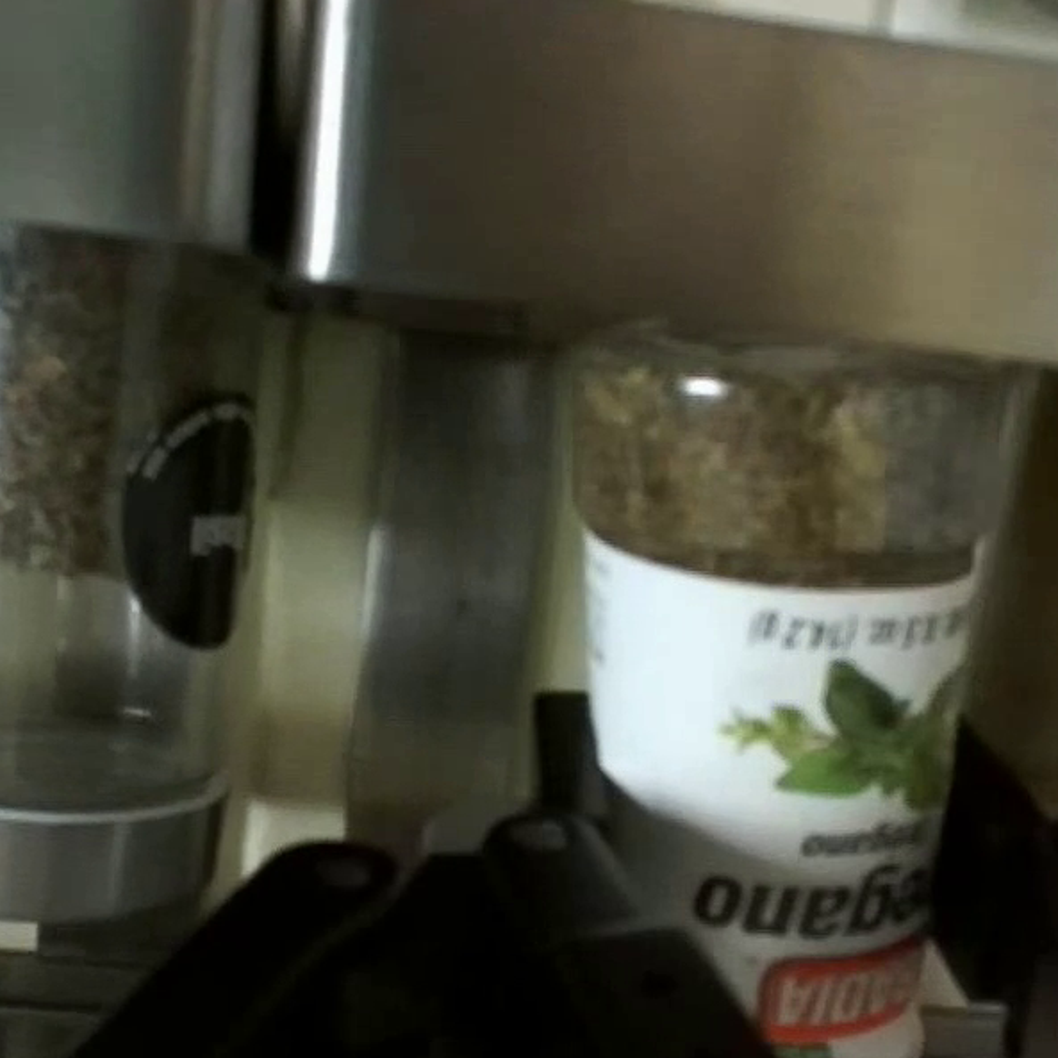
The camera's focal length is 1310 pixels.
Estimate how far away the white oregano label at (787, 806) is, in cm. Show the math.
Actual size ≈ 3.3 cm
Edge pixels: (619, 789), (938, 822)
Size in the image = √((938 - 619)² + (822 - 789)²) = 321 px
Depth = focal length × actual size / size in the image = 1310 × 3.3 / 321 = 13.5 cm
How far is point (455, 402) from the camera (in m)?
0.190
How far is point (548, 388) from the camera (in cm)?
19.0
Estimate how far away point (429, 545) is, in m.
0.195
